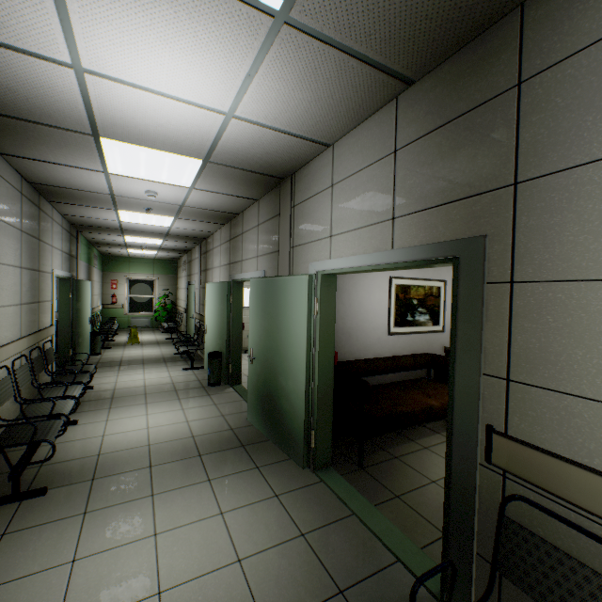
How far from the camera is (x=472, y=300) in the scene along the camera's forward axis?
164 centimetres

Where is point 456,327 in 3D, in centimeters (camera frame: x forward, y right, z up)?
(172, 89, -15)

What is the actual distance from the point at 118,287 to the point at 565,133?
49.4 ft

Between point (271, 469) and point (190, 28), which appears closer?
point (190, 28)

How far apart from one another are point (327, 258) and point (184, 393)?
13.2 feet

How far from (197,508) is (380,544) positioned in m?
1.52

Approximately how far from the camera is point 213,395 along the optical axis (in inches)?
212

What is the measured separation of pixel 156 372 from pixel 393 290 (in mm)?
5429

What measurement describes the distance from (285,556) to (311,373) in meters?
1.46

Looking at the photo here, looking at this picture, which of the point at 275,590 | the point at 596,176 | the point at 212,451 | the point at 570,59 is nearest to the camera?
the point at 596,176

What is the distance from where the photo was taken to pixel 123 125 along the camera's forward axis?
2.64 metres

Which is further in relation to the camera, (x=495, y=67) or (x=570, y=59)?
(x=495, y=67)

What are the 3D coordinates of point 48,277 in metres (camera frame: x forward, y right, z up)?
(5.19, -4.35, 0.40)

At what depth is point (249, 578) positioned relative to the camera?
1.96 metres

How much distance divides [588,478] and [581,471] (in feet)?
0.09

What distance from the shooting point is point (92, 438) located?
3.72 m

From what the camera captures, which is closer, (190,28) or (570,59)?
(570,59)

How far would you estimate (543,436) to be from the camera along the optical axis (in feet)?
4.52

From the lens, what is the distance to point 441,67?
1.87 metres

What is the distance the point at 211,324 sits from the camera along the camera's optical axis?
6.71m

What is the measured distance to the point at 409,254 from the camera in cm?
203

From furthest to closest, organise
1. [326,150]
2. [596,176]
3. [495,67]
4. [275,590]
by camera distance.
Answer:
[326,150], [275,590], [495,67], [596,176]

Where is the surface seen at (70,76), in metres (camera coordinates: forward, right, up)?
(2.05, -1.57, 1.53)
